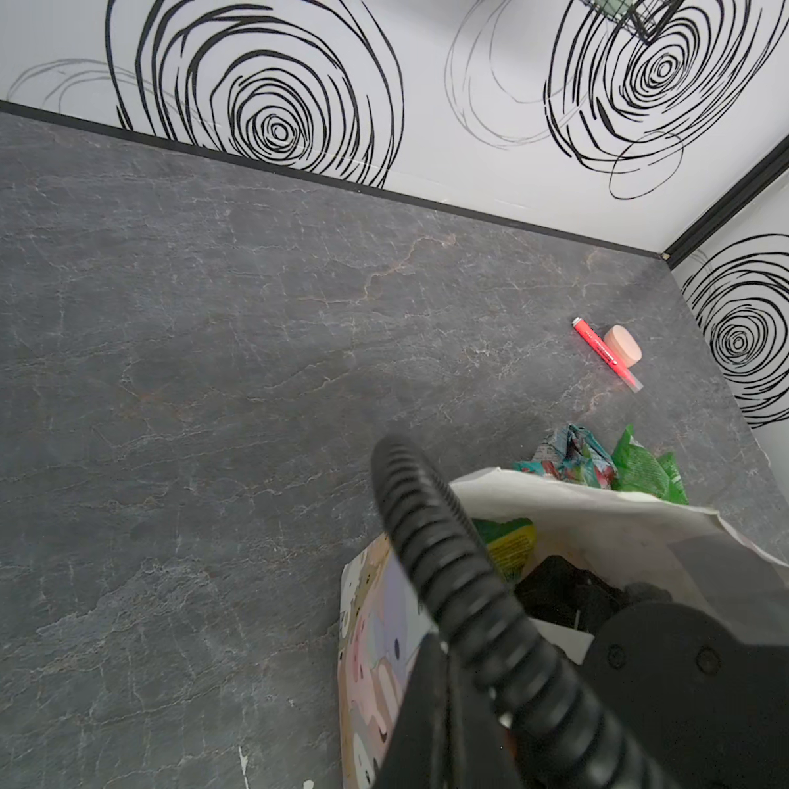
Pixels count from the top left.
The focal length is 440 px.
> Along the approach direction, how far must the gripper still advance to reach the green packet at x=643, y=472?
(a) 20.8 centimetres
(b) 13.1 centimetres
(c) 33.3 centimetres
c
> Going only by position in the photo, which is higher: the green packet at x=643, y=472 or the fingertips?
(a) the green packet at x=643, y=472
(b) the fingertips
a
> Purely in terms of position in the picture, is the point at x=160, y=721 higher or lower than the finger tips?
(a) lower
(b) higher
a
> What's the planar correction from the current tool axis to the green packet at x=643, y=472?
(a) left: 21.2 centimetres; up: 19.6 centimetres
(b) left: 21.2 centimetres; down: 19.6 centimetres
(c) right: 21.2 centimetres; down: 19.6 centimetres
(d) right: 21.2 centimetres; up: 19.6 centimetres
c
